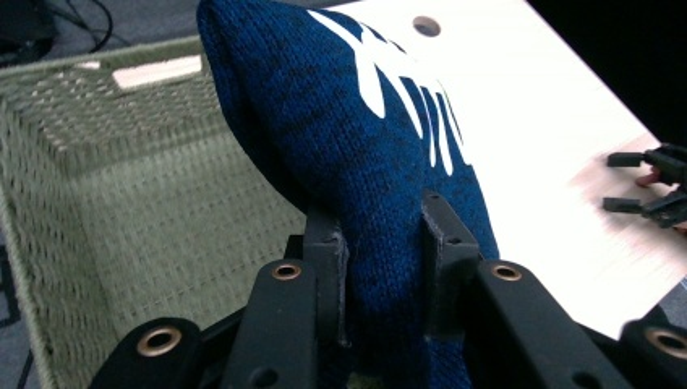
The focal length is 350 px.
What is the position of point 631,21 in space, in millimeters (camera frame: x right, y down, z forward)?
(975, -579, 1174)

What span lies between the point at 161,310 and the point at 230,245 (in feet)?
0.283

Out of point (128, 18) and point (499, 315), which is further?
point (128, 18)

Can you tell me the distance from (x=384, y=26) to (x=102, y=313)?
533 millimetres

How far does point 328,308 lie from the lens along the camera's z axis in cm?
8.1

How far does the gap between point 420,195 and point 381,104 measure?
2.7cm

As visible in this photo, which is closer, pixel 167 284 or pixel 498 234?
pixel 167 284

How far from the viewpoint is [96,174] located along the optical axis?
0.368 m

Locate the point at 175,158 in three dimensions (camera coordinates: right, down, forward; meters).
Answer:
(-0.187, -0.040, 0.393)

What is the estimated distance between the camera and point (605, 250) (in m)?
0.466

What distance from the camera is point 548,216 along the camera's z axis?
1.542ft

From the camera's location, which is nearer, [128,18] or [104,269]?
[104,269]

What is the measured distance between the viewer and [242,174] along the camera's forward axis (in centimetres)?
40.1

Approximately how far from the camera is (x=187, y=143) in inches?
15.86

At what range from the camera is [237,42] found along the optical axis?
0.288ft

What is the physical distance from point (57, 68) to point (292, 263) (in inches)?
13.30

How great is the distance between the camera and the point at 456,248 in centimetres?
7.5
